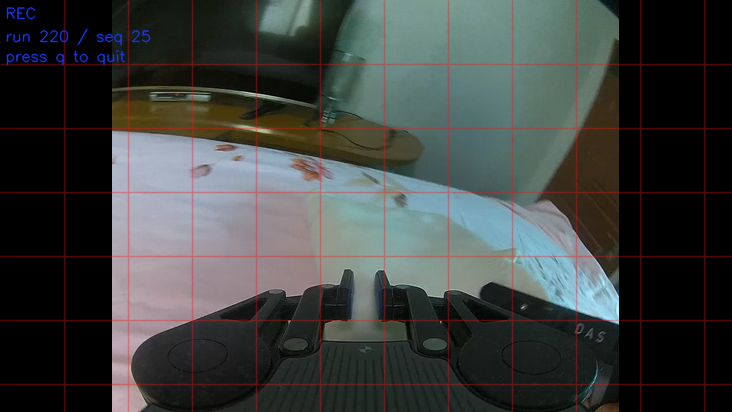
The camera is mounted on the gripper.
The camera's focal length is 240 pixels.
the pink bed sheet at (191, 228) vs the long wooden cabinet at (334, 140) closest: the pink bed sheet
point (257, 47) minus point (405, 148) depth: -37.7 centimeters
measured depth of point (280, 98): 70.4 centimeters
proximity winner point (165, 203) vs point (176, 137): point (165, 203)
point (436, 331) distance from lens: 6.6 centimeters
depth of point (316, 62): 64.7 centimeters
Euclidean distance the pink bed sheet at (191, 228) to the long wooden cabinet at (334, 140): 60.4 centimeters
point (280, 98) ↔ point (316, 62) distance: 17.4 centimeters
